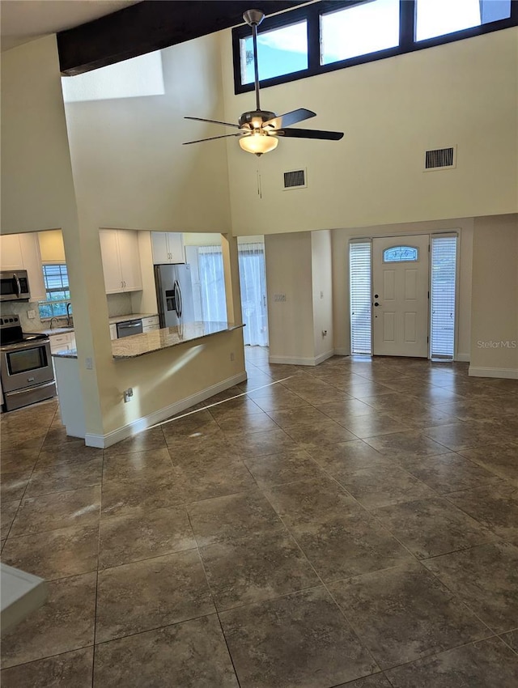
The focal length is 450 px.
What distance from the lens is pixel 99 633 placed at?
2.22 meters

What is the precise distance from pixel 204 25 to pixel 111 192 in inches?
72.9

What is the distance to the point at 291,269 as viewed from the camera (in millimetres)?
7324

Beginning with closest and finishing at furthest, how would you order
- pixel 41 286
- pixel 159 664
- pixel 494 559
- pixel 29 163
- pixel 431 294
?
1. pixel 159 664
2. pixel 494 559
3. pixel 29 163
4. pixel 41 286
5. pixel 431 294

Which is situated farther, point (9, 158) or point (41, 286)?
point (41, 286)

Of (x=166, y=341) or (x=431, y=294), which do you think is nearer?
(x=166, y=341)

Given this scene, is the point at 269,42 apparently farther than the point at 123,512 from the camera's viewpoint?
Yes

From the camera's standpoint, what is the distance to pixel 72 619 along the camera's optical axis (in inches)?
91.2

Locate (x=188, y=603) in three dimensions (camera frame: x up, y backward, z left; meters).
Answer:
(-1.36, -2.39, 0.37)

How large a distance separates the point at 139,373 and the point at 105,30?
3043mm

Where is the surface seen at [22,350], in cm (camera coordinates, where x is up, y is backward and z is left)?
(-8, -575, 300)

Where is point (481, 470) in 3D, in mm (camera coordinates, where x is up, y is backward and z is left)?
(-1020, -3662, -1796)

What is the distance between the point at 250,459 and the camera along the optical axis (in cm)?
409

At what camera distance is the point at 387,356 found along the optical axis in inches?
310

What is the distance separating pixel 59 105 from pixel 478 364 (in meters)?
5.89

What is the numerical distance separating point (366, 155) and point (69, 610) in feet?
16.8

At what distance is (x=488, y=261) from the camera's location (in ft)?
19.7

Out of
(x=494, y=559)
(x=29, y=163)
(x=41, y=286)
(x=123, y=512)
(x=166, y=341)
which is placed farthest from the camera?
(x=41, y=286)

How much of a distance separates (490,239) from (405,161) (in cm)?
177

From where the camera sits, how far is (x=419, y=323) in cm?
751

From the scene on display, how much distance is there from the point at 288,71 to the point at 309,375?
4.06 m

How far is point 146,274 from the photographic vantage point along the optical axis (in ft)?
24.7

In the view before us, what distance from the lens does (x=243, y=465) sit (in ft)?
13.0
